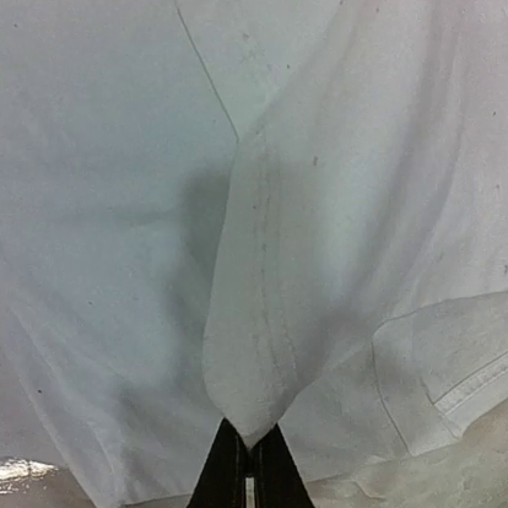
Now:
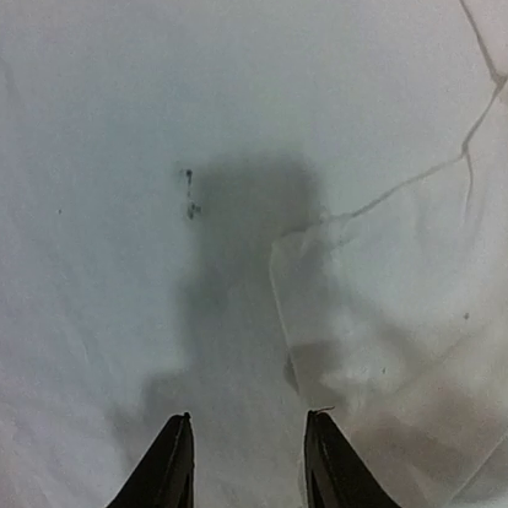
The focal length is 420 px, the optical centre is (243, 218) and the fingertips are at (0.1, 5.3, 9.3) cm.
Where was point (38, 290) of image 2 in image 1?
[3, 94]
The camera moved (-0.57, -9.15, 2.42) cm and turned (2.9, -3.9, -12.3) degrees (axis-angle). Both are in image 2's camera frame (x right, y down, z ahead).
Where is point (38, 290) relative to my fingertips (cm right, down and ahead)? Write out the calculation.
In image 1: (3, 94)
Lens distortion: too large to triangulate
Depth by eye ~ 14.1 cm
Right of the camera ~ -7.6 cm
Down from the camera ~ 2.7 cm
From the fingertips = (right, down, depth) - fingertips = (-7.6, 2.7, 14.1) - (0.1, 5.3, 9.3) = (-7.7, -2.6, 4.8) cm
If I closed now, would that point be between the fingertips? no
